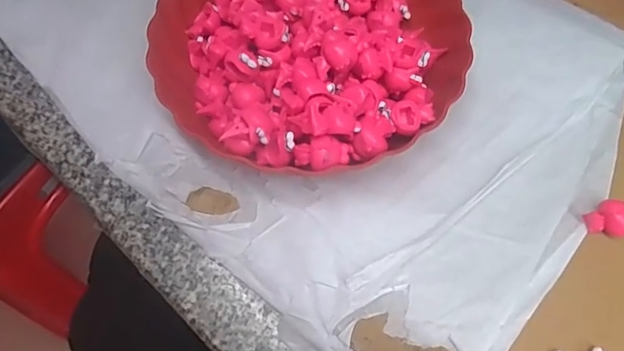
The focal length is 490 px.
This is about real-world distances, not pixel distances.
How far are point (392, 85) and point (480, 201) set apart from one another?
0.11 meters

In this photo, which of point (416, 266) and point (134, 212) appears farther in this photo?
point (134, 212)

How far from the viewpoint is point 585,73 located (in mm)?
388

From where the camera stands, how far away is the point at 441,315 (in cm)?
32.3

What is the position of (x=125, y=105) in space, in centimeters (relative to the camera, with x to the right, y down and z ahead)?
(-14.8, -5.7, 39.9)

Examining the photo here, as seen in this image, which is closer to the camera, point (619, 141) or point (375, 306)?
point (375, 306)

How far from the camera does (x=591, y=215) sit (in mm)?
348

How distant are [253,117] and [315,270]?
0.11m

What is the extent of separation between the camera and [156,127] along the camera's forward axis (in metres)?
0.39

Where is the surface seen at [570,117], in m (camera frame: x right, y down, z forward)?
(0.207, -0.047, 0.380)

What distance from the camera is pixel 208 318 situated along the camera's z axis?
0.34 m

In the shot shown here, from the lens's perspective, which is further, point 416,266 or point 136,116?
point 136,116

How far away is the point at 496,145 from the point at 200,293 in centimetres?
24.6

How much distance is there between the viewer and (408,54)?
37.1 centimetres

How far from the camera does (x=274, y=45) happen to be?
1.196 feet

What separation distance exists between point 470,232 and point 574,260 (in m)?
0.08

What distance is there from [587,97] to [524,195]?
0.345ft

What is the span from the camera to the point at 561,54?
1.304 feet

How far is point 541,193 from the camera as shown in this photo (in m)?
0.36

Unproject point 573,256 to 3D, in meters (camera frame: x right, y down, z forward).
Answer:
(0.186, 0.057, 0.341)

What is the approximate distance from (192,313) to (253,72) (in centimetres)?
17.3
